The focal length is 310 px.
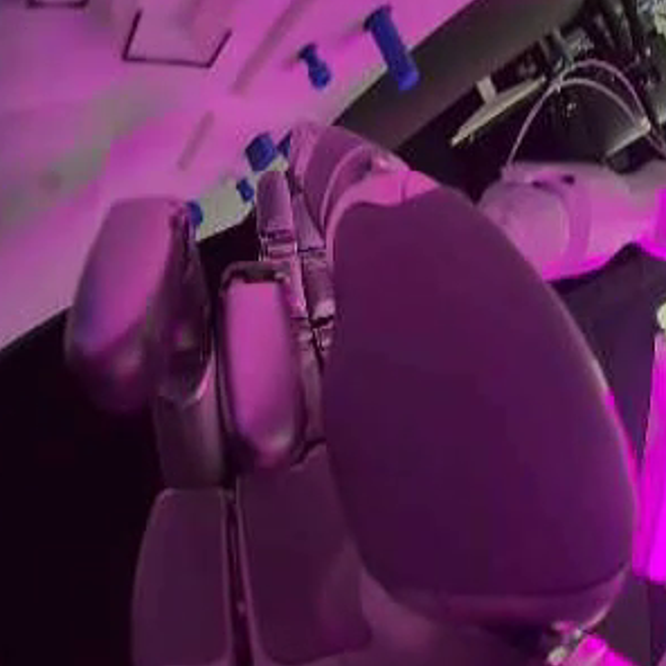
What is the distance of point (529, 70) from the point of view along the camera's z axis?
101.4 centimetres

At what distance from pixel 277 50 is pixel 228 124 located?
60 millimetres

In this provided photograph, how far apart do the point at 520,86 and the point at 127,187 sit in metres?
1.587

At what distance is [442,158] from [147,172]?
1.632m

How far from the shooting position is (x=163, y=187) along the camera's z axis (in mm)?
192

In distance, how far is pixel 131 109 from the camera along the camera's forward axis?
0.111 metres

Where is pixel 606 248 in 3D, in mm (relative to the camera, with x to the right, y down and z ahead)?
(360, -74, 282)

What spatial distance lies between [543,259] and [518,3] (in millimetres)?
252

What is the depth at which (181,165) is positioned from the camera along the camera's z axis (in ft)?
0.606

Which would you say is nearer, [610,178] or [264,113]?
[264,113]

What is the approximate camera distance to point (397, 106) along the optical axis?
36.3 cm

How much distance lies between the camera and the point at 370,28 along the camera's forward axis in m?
0.143

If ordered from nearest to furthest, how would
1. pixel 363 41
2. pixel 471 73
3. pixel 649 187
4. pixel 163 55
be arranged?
pixel 163 55, pixel 363 41, pixel 649 187, pixel 471 73

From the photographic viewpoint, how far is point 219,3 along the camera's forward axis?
0.077m

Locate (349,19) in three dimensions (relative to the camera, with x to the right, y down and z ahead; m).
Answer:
(0.004, -0.146, 0.135)

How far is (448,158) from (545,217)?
1427mm

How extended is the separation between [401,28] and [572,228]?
0.913 feet

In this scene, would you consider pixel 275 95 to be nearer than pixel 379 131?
Yes

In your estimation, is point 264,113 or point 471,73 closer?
point 264,113

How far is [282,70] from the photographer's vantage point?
151mm

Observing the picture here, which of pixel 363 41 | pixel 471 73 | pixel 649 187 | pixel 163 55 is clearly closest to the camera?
pixel 163 55

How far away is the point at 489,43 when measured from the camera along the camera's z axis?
0.293m

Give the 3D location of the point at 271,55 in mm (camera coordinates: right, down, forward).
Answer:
(-39, -117, 133)
